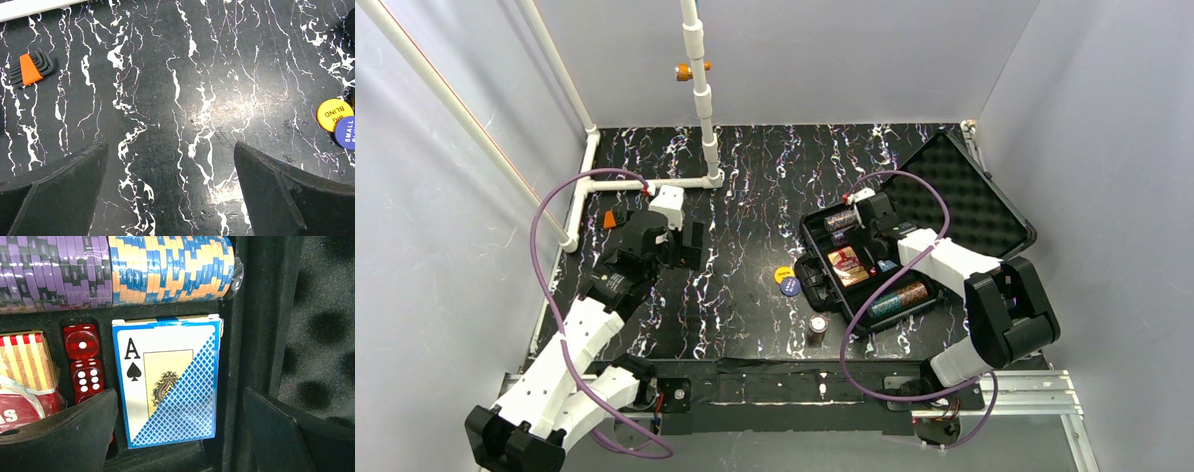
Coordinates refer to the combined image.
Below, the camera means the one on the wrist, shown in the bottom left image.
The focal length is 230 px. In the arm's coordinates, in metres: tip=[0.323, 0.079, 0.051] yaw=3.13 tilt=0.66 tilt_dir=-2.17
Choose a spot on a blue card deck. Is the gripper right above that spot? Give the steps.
Blue card deck: pixel (168, 386)
Going straight down, the gripper lands at: (171, 389)
Error right in the image ~ -0.002 m
Error up in the image ~ 0.001 m
Image right, in the arm's axes = (cos(yaw), sin(yaw)) = (cos(3.13), sin(3.13)) = (-1.000, 0.012)
Image up, in the arm's axes = (-sin(yaw), cos(yaw)) = (-0.012, -1.000)
Move = error right * image right + error up * image up = -0.002 * (-1.000, 0.012) + 0.001 * (-0.012, -1.000) = (0.002, -0.001) m
Goal = tip + move = (0.323, 0.079) + (0.002, -0.001) = (0.325, 0.078) m
Length of the move = sqrt(0.002**2 + (-0.001)**2) = 0.002 m
Lined up (within 0.02 m)? 0.002 < 0.02, so yes
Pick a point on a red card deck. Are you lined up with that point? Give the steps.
Red card deck: pixel (9, 373)
Going straight down, the gripper lands at: (171, 389)
Error right in the image ~ -0.084 m
Error up in the image ~ 0.024 m
Image right, in the arm's axes = (cos(yaw), sin(yaw)) = (cos(3.13), sin(3.13)) = (-1.000, 0.012)
Image up, in the arm's axes = (-sin(yaw), cos(yaw)) = (-0.012, -1.000)
Move = error right * image right + error up * image up = -0.084 * (-1.000, 0.012) + 0.024 * (-0.012, -1.000) = (0.084, -0.025) m
Goal = tip + move = (0.323, 0.079) + (0.084, -0.025) = (0.407, 0.054) m
Length of the move = sqrt(0.084**2 + (-0.025)**2) = 0.088 m
Lined up (within 0.02 m)? 0.088 >= 0.02, so no
